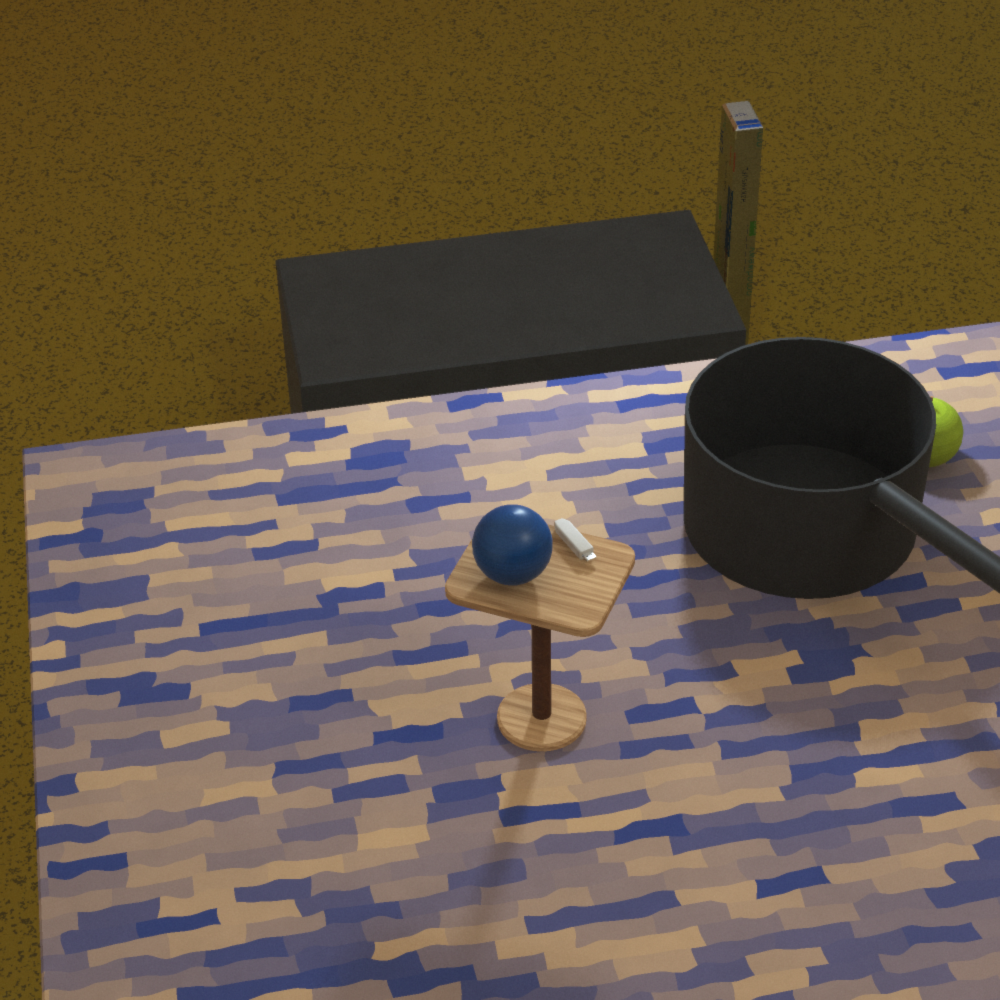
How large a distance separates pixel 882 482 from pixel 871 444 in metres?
0.181

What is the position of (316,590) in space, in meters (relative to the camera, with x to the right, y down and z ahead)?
(-0.149, 0.073, 1.765)

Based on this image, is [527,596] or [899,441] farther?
[899,441]

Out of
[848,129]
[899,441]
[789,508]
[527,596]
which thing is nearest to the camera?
[527,596]

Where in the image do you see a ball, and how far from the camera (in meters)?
[512, 544], 1.500 meters

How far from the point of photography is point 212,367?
3.553 m

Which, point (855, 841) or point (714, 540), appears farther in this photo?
point (714, 540)

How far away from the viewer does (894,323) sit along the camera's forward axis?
361.1 cm

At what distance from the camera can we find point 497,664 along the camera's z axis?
1697 millimetres

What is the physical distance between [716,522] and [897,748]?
0.783ft

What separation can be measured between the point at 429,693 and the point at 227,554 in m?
0.236

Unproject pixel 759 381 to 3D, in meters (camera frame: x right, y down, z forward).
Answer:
(0.219, -0.100, 1.841)

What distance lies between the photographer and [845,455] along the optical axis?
187.7cm

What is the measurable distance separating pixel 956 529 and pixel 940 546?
0.056 ft

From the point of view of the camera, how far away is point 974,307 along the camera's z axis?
11.947 ft

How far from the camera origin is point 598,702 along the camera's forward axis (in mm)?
1664

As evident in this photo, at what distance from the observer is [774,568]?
173.2 cm

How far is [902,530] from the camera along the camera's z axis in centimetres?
174.0
